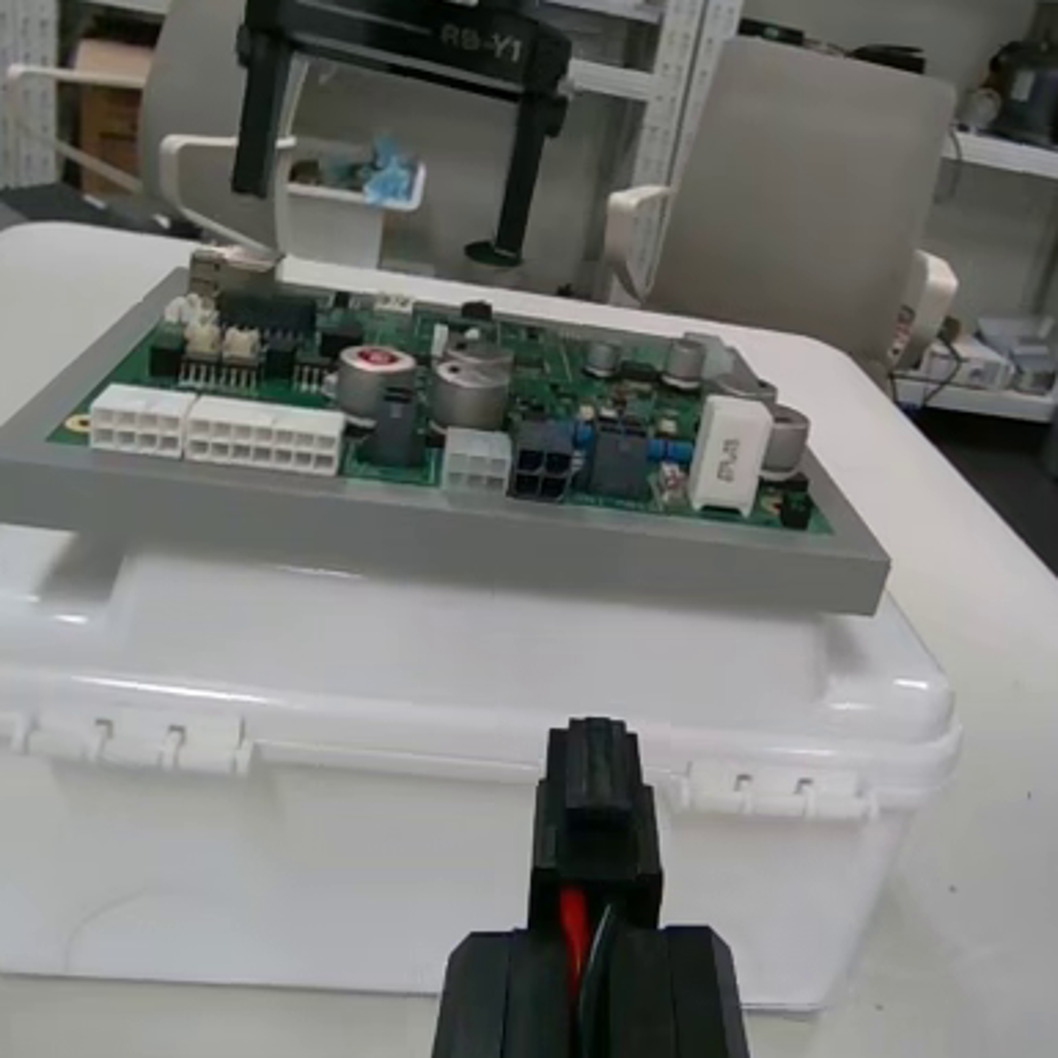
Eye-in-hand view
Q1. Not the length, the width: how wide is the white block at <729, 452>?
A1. 16mm.

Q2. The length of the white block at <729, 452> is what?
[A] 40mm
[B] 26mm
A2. B

